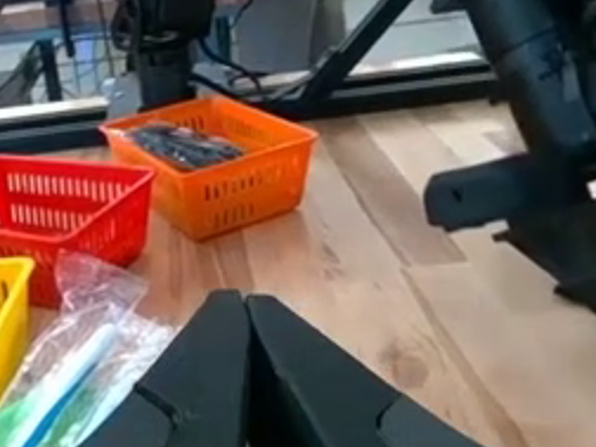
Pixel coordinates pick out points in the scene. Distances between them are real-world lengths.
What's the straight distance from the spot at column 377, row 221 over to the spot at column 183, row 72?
approx 27.5 centimetres
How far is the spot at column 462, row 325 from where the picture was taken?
Somewhere near 42.7 centimetres.
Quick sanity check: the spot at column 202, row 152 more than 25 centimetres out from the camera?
Yes
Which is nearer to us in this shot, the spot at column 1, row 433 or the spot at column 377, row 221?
I'd say the spot at column 1, row 433.
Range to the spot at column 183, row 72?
The depth is 71.8 centimetres.
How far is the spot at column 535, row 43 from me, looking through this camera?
38.2 centimetres from the camera.
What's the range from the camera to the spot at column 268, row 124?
That's 58.7 centimetres.
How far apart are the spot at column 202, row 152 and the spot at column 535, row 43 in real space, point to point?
Straight line: 24.7 centimetres.
